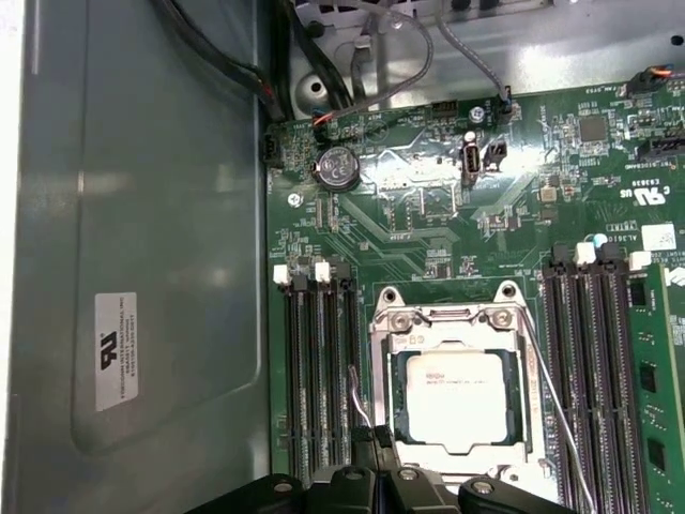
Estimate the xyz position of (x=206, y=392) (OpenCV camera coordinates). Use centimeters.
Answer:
(-5.1, 4.9, 16.0)

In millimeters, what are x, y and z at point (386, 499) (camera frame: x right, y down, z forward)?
(12, 64, 114)

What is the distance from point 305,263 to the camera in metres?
0.217

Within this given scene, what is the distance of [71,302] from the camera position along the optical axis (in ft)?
0.327

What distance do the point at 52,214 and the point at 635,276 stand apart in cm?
20.6

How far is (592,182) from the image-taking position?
19.6 centimetres

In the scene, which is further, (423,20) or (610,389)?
(423,20)

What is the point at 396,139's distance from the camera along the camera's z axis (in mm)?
215

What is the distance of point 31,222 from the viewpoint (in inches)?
3.55

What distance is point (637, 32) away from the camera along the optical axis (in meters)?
0.211

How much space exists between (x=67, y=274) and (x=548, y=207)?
7.56 inches

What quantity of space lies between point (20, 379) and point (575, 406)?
20.1cm

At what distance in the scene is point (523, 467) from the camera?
0.609 ft

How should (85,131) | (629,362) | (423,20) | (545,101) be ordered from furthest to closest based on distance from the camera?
(423,20), (545,101), (629,362), (85,131)

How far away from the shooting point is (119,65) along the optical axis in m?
0.120

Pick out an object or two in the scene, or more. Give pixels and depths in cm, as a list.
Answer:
- grey case wall [140,213]: 12.7 cm
- cpu cover [451,317]: 19.6 cm
- green module [652,406]: 16.9 cm

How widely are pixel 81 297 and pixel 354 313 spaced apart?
0.127 meters

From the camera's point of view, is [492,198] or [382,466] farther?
[492,198]
